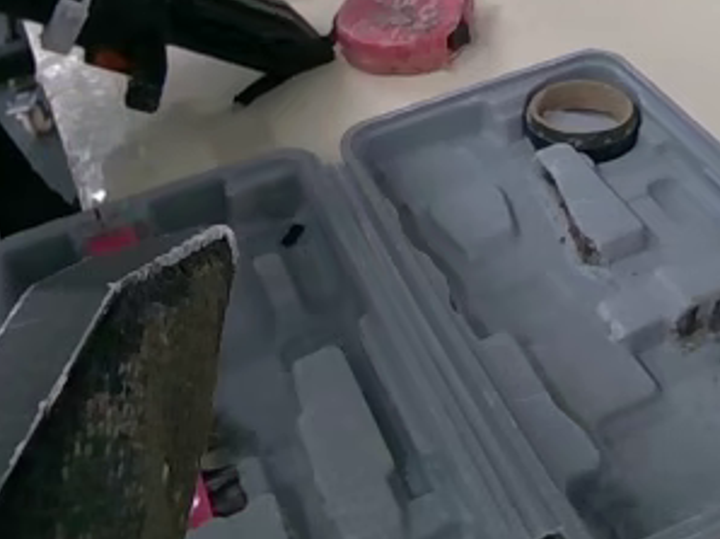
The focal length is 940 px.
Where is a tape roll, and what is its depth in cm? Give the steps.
Position in the image: (578, 95)
Edges: (528, 102), (638, 132)
Apparent span = sqrt((638 - 528)**2 + (132 - 102)**2) = 114 px
True span ~ 4.3 cm
Depth = focal length * true span / apparent span = 940 * 4.3 / 114 = 35.5 cm
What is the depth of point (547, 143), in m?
0.345
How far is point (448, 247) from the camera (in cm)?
31.4
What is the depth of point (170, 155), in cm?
38.3
